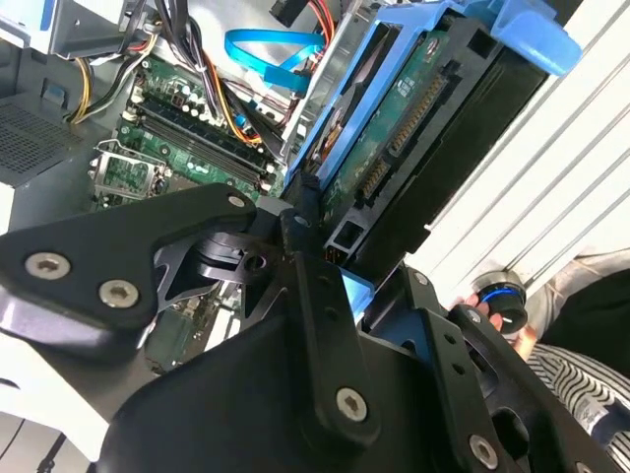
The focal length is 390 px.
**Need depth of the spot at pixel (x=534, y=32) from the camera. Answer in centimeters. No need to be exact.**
Approx. 9 centimeters

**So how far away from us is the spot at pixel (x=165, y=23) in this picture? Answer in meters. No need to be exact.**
Approx. 0.29 meters

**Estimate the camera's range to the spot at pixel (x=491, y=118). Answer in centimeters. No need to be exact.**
Approx. 10 centimeters

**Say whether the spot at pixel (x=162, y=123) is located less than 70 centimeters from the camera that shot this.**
Yes

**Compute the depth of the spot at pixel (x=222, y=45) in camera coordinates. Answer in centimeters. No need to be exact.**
Approx. 38 centimeters

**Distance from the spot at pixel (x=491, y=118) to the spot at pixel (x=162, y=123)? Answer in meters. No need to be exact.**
Approx. 0.35 meters

